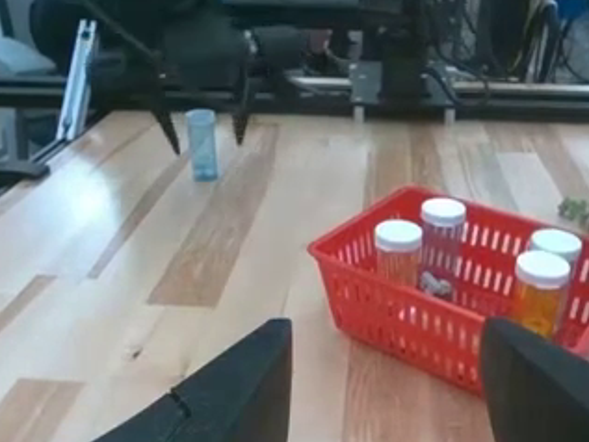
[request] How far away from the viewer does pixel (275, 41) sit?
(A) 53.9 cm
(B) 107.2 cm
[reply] A
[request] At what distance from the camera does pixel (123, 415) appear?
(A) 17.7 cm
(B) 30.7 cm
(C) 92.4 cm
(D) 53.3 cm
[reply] B
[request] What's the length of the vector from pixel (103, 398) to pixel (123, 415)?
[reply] 1.8 cm
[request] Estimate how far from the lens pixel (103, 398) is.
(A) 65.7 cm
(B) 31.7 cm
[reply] B
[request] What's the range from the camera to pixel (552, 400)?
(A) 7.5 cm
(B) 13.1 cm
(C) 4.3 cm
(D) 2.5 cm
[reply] A
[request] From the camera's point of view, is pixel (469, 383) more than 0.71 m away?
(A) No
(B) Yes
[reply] A
